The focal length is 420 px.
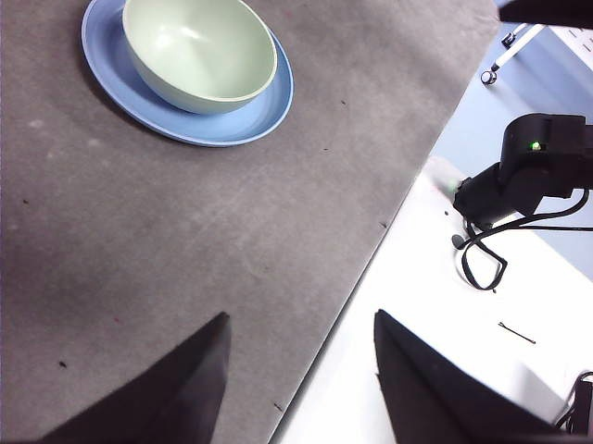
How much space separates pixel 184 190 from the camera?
0.373 m

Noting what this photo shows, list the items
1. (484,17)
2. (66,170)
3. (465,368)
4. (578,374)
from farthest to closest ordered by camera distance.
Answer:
1. (484,17)
2. (578,374)
3. (465,368)
4. (66,170)

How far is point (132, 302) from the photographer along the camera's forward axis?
31.8cm

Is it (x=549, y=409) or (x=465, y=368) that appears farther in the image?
(x=549, y=409)

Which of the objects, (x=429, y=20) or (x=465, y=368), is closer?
(x=465, y=368)

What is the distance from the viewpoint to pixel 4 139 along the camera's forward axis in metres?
0.321

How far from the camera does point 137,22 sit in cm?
38.4

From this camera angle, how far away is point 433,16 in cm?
68.8

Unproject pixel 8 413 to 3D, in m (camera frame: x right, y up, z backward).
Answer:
(-0.183, -0.119, -0.260)

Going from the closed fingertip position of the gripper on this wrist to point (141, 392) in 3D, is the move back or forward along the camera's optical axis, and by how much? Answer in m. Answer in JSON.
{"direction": "back", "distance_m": 0.043}

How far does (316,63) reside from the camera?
51.8 centimetres

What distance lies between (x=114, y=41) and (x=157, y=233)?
0.193 m

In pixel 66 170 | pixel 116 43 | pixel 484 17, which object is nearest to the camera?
pixel 66 170

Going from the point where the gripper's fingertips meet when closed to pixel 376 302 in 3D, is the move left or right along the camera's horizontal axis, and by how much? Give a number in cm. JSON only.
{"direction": "right", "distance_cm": 7.2}

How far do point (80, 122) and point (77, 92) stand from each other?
0.099 ft

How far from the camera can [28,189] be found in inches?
12.40

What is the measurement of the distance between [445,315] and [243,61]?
0.343 m

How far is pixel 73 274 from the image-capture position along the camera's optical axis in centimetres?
30.7

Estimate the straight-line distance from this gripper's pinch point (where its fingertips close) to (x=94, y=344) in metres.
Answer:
0.234

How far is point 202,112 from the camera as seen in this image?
0.388 meters

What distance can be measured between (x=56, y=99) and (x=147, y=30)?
4.35 inches

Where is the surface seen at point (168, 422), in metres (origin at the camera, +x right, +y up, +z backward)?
(-0.025, -0.038, -0.079)

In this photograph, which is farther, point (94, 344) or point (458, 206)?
point (458, 206)

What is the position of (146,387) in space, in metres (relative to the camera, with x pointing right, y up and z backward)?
(-0.030, -0.032, -0.082)

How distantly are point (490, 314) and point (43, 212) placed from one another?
1.483 feet

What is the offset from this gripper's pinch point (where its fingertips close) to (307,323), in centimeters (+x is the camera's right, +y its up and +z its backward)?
(0.2, -6.0, -25.2)

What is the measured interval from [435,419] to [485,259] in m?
0.477
